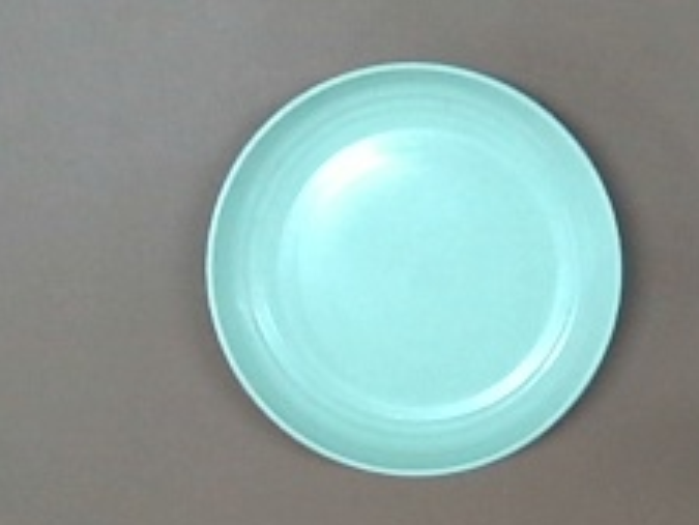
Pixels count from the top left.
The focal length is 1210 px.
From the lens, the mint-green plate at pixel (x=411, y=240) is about 59.8 centimeters away.
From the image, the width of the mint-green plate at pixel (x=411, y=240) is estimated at 19.9 centimeters.
